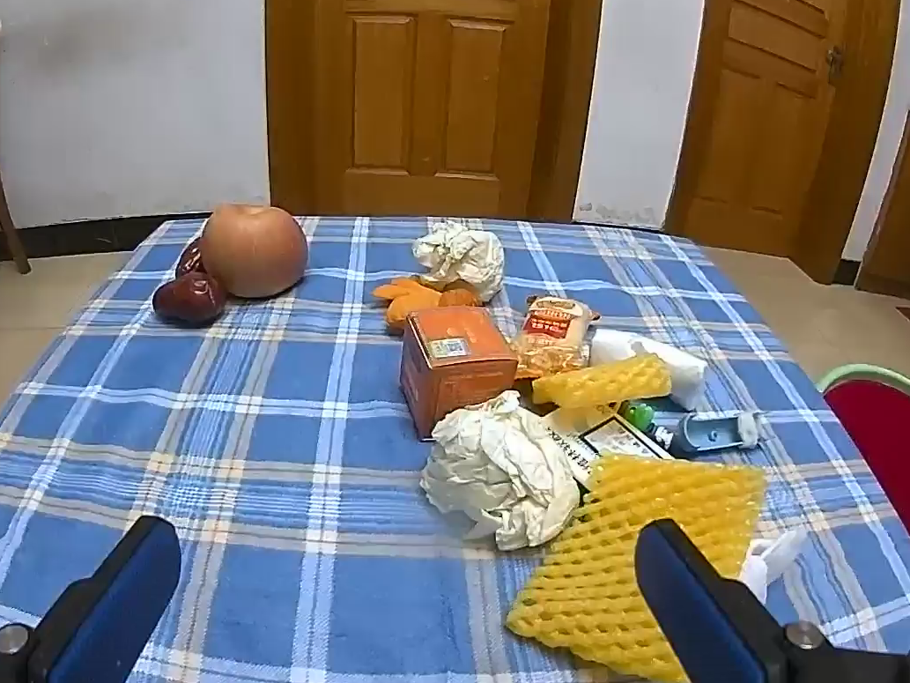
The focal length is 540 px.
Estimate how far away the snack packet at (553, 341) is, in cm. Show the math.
Actual span ~ 4.1 cm
Edge pixels: (519, 333), (587, 349)
Apparent span = sqrt((587 - 519)**2 + (349 - 333)**2) = 70 px
Depth = focal length * actual span / apparent span = 540 * 4.1 / 70 = 31.6 cm
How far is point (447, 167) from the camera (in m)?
1.804
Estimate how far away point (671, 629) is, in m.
0.081
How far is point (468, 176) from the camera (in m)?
1.817
